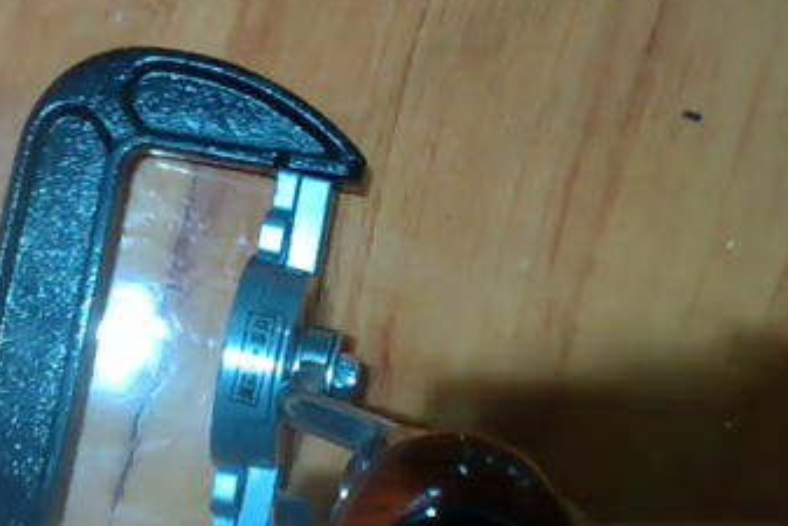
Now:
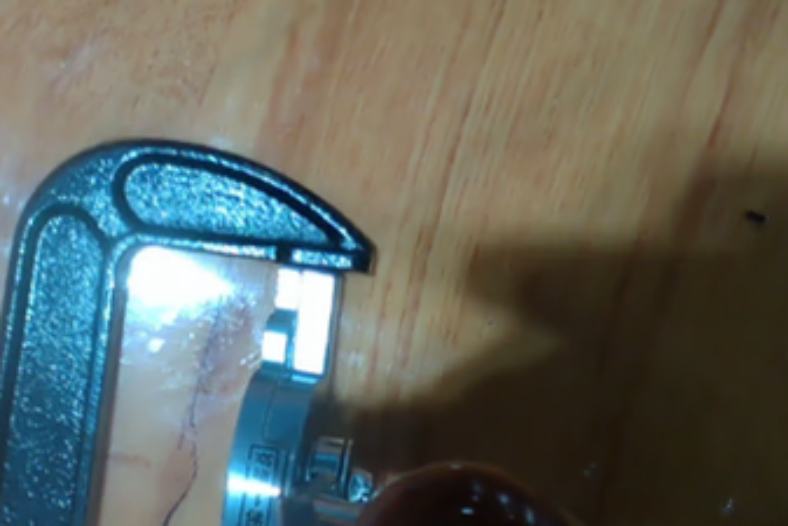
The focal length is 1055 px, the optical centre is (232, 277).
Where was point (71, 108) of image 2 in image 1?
[47, 19]
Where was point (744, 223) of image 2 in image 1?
[682, 121]
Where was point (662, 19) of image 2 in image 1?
out of view
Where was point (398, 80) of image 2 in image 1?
out of view
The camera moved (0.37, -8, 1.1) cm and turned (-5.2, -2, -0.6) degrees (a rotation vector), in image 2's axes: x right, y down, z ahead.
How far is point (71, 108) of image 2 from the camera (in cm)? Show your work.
Match in image 1: (47, 19)
Lens distortion: small
Corrected for the turn = (47, 19) rotated by (5.2, 2, 0.6) degrees = (84, -85)
Disparity in y = -85 - 108 = -193 px
Pixels from centre = -85 - 277 = -362 px
Depth = (focal length * move down - pixels from centre * move ahead) / disparity = (1055 * (-8) - (-362) * 1.1) / (-193) = (-8440 - (-398.2)) / (-193) = -8041.8 / (-193) = 41.7 cm
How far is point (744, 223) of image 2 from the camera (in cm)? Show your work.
Match in image 1: (682, 121)
Lens distortion: small
Corrected for the turn = (682, 121) rotated by (5.2, 2, 0.6) degrees = (737, 23)
Disparity in y = 23 - 223 = -200 px
Pixels from centre = 23 - 277 = -254 px
Depth = (focal length * move down - pixels from centre * move ahead) / disparity = (1055 * (-8) - (-254) * 1.1) / (-200) = (-8440 - (-279.4)) / (-200) = -8160.6 / (-200) = 40.8 cm
